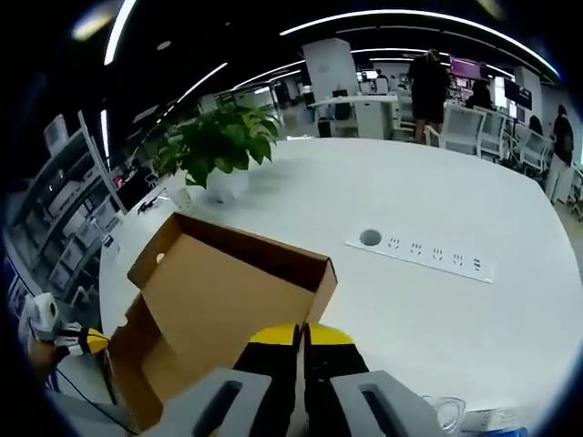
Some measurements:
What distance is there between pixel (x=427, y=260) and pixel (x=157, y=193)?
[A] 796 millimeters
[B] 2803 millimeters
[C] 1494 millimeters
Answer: [C]
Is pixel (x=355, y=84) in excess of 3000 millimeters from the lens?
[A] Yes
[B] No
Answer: [A]
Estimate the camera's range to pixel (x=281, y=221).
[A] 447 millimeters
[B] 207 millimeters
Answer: [A]
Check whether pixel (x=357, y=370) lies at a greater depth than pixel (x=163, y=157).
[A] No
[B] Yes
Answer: [A]
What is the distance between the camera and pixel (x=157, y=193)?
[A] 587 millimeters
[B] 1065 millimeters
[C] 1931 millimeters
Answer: [B]
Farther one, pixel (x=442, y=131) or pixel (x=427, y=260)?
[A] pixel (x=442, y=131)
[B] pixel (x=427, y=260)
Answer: [A]
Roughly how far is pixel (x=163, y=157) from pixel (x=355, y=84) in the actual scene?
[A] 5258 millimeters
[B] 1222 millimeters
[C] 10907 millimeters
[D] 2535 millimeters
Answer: [A]
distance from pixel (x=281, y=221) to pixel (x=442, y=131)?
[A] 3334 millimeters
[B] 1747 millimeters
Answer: [B]
